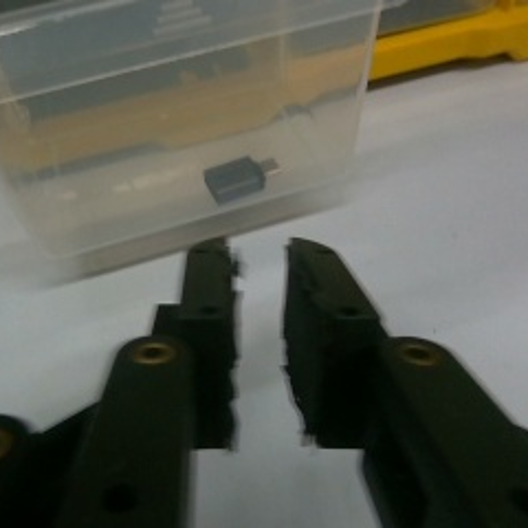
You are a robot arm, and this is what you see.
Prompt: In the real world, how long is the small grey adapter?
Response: 2.5 centimetres

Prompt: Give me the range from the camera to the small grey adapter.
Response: 16.4 centimetres

